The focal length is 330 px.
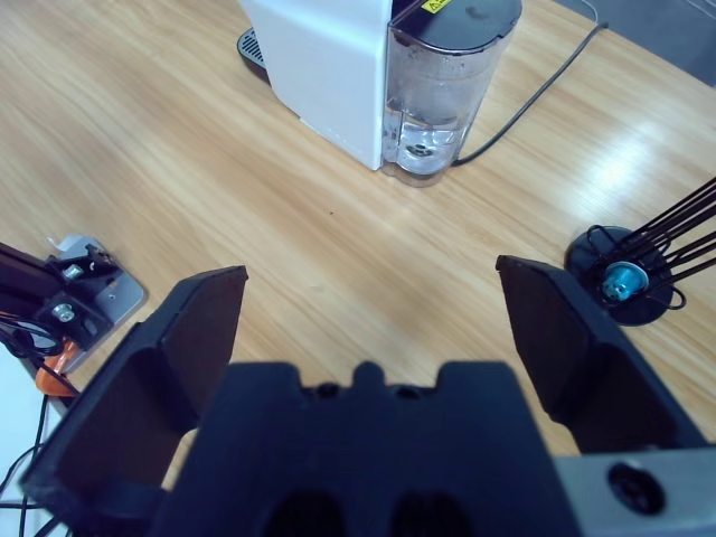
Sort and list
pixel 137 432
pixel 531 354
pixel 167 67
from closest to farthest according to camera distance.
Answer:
pixel 137 432 < pixel 531 354 < pixel 167 67

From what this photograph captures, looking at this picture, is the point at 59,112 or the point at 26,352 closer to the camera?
the point at 26,352

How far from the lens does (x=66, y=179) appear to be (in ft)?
1.302

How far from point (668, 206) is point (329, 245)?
397mm

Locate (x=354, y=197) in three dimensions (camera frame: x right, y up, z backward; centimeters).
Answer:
(-1.5, 10.1, -38.7)

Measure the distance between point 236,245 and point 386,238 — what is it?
0.166m

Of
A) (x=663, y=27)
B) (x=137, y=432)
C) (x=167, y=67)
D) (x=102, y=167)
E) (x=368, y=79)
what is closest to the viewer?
(x=137, y=432)

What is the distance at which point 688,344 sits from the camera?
33.0 cm

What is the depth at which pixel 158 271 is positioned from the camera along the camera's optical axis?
1.172 feet

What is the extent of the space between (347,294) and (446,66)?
216mm

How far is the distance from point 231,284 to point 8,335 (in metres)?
0.319

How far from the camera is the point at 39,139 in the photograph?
41.8cm

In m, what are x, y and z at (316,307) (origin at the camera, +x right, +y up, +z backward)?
(-0.053, -0.024, -0.345)

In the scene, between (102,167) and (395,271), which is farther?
(102,167)

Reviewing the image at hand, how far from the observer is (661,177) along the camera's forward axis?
0.393 m

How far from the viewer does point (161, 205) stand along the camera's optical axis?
0.384 meters

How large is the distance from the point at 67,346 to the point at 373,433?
0.391 metres

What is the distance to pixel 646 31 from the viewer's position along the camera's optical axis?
5.201 ft

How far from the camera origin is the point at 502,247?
0.367 metres

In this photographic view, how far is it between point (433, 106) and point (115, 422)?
301mm

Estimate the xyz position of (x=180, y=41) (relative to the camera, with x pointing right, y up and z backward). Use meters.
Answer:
(-0.269, 0.350, -0.472)

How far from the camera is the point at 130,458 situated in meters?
0.066

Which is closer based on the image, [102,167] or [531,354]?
[531,354]
